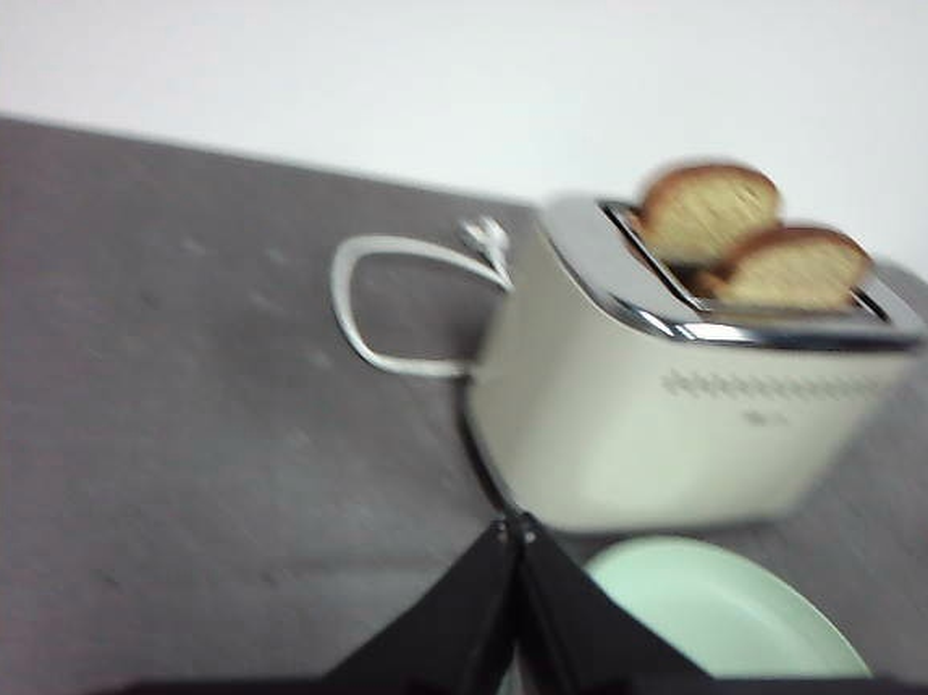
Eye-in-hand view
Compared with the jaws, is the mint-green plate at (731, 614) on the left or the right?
right

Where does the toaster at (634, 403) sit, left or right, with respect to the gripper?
right

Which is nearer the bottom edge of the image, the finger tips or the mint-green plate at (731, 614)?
the mint-green plate at (731, 614)

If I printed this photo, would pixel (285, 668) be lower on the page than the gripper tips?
yes

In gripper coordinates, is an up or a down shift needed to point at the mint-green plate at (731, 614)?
down

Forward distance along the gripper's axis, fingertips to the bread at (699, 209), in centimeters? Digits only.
34.2

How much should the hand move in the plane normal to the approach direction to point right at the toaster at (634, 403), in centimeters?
6.4 right / 7.1 down

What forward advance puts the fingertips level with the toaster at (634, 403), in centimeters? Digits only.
24.7

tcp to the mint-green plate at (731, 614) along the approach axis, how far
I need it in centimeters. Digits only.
27.0

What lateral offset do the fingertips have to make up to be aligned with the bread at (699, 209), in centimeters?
11.2 right

